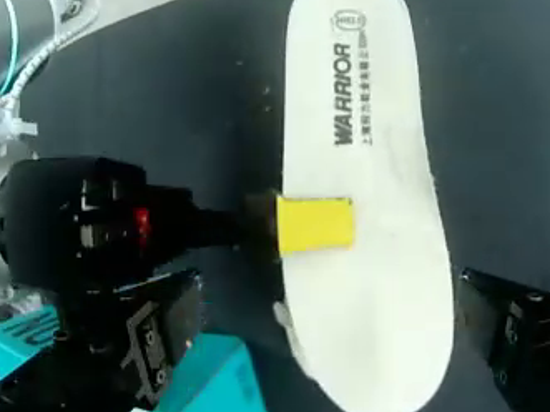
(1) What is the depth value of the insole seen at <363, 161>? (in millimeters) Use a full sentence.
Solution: Relative to the camera, the insole seen at <363, 161> sits at a depth of 162 millimeters.
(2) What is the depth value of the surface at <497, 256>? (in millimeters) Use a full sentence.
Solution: Relative to the camera, the surface at <497, 256> sits at a depth of 283 millimeters.
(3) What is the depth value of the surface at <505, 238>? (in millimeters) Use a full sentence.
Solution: Relative to the camera, the surface at <505, 238> sits at a depth of 278 millimeters.
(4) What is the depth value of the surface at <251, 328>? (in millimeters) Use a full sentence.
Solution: Relative to the camera, the surface at <251, 328> sits at a depth of 375 millimeters.
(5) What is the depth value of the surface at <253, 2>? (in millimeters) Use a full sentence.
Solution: Relative to the camera, the surface at <253, 2> sits at a depth of 329 millimeters.
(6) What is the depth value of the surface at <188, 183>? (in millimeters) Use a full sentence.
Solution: Relative to the camera, the surface at <188, 183> sits at a depth of 377 millimeters.
